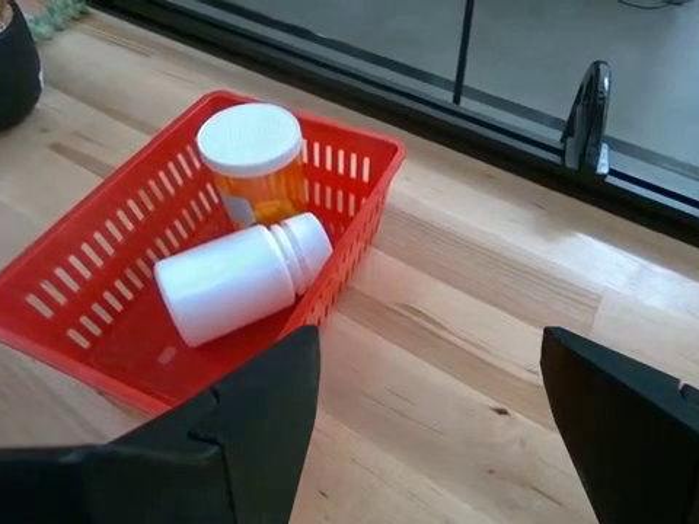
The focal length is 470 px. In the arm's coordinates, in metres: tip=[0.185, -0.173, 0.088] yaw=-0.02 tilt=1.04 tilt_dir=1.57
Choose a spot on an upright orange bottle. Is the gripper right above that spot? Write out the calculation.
Upright orange bottle: at (252, 153)
Spot straight below the gripper: (427, 469)
Offset right in the picture ≈ -0.071 m
Offset up in the picture ≈ 0.106 m
Picture right, in the arm's axes = (cos(yaw), sin(yaw)) = (cos(-0.02), sin(-0.02)) = (1.000, -0.020)
Picture up, in the arm's axes = (-sin(yaw), cos(yaw)) = (0.020, 1.000)
Move = offset right × picture right + offset up × picture up = -0.071 × (1.000, -0.020) + 0.106 × (0.020, 1.000) = (-0.069, 0.107) m
Goal = tip + move = (0.185, -0.173) + (-0.069, 0.107) = (0.116, -0.066) m
Distance to move = √((-0.069)² + 0.107²) = 0.127 m
Lined up (within 0.02 m)? 0.127 ≥ 0.02, so no
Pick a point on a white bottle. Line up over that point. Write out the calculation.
White bottle: at (233, 280)
Spot straight below the gripper: (427, 469)
Offset right in the picture ≈ -0.079 m
Offset up in the picture ≈ 0.062 m
Picture right, in the arm's axes = (cos(yaw), sin(yaw)) = (cos(-0.02), sin(-0.02)) = (1.000, -0.020)
Picture up, in the arm's axes = (-sin(yaw), cos(yaw)) = (0.020, 1.000)
Move = offset right × picture right + offset up × picture up = -0.079 × (1.000, -0.020) + 0.062 × (0.020, 1.000) = (-0.078, 0.064) m
Goal = tip + move = (0.185, -0.173) + (-0.078, 0.064) = (0.107, -0.109) m
Distance to move = √((-0.078)² + 0.064²) = 0.101 m
Already lined up (within 0.02 m)? 0.101 ≥ 0.02, so no
